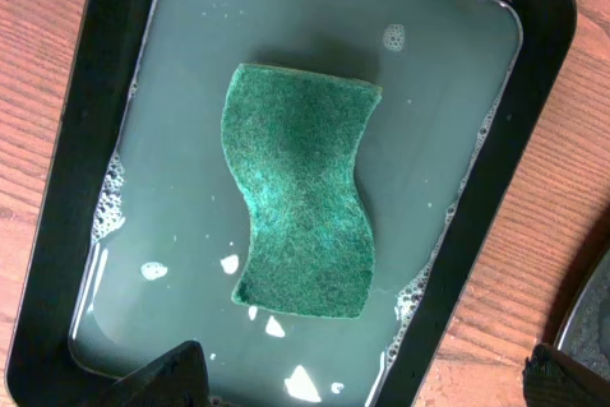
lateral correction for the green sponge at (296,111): Left.
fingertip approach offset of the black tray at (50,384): 7.9 centimeters.
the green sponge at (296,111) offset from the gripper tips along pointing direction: 10.6 centimeters.
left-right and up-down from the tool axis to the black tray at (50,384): 16.0 centimeters left and 9.5 centimeters down.
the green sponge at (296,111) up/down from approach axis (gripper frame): 3.6 centimeters up.
